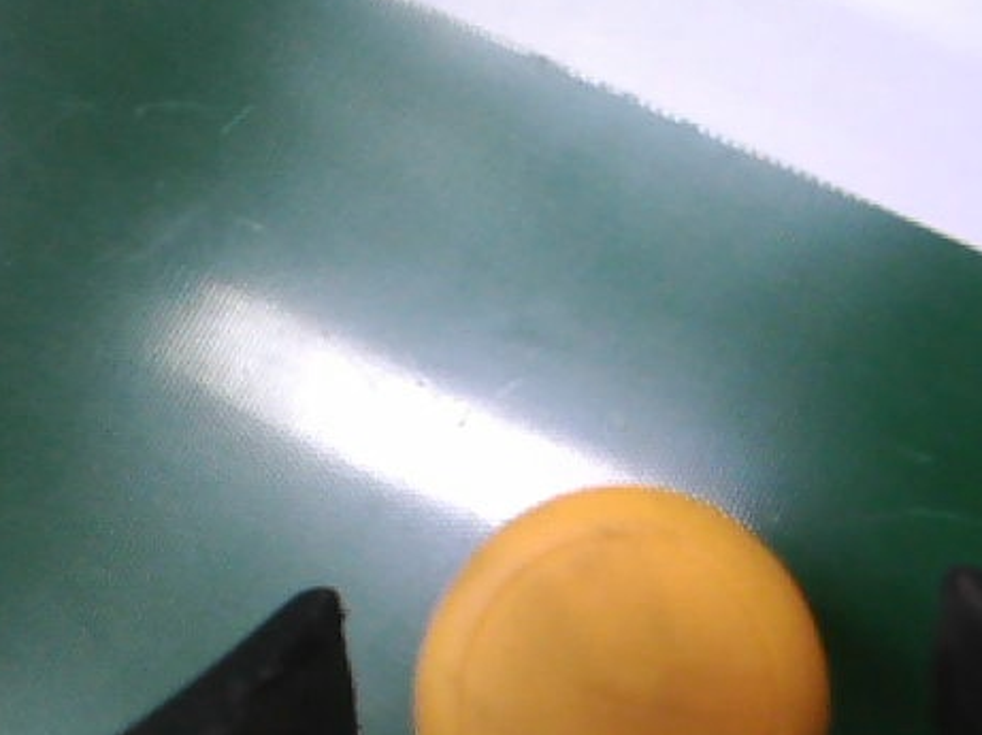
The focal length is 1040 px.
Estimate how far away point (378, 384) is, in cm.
17.2
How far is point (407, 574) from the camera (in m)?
0.166
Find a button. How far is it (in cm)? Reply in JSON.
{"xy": [623, 691], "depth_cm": 10.6}
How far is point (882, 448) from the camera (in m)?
0.167
